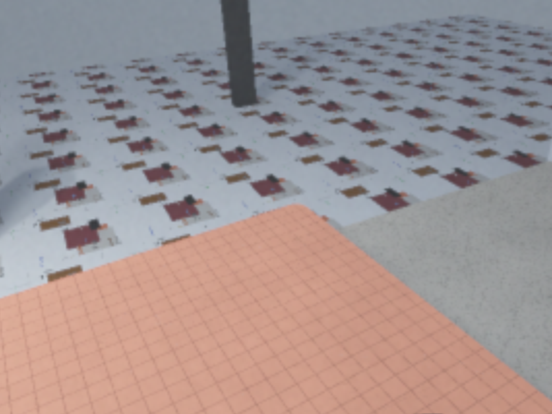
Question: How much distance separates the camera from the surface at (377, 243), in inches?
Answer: Roughly 16.8 inches.

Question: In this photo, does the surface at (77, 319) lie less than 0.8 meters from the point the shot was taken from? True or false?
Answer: True

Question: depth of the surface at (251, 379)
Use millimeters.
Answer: 305 millimeters.

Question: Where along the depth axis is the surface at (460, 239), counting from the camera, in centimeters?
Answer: 42.5 centimeters or so.

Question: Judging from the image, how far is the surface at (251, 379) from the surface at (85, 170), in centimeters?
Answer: 237.7 centimeters or so.

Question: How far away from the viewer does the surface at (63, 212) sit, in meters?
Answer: 2.136 meters or so.

